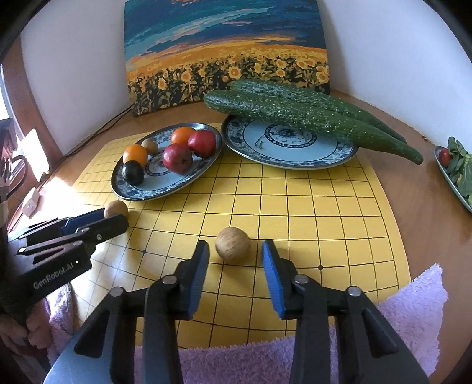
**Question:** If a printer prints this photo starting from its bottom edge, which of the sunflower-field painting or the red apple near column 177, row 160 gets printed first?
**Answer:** the red apple

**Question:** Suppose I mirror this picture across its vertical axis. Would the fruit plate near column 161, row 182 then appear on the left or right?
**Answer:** right

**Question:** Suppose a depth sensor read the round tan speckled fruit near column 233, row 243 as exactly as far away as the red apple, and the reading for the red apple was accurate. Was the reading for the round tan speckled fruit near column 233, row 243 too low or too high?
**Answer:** too high

